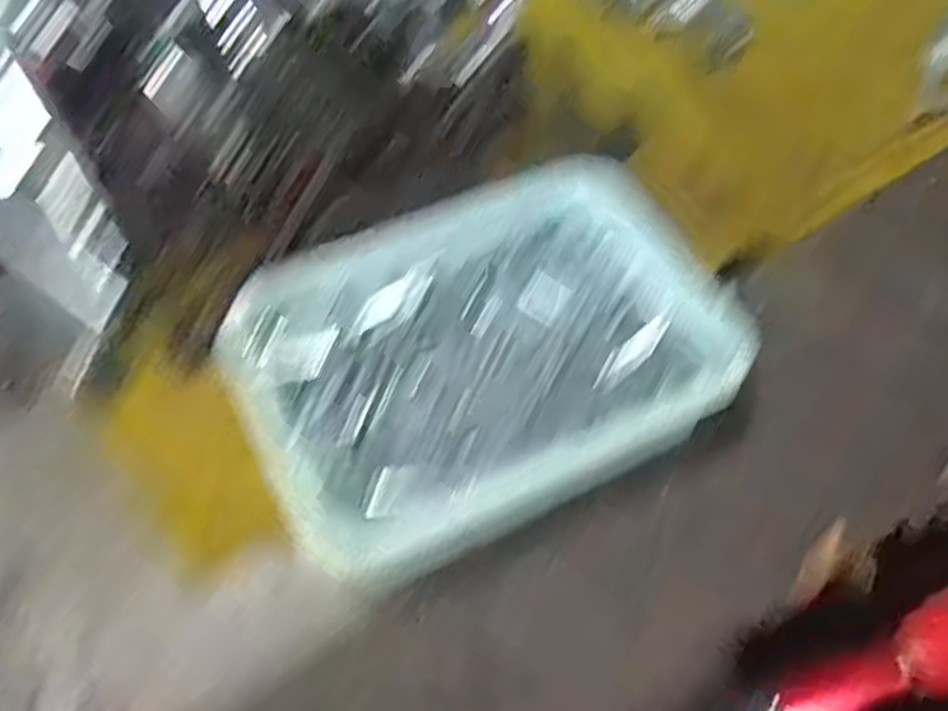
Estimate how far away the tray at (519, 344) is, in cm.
34.8
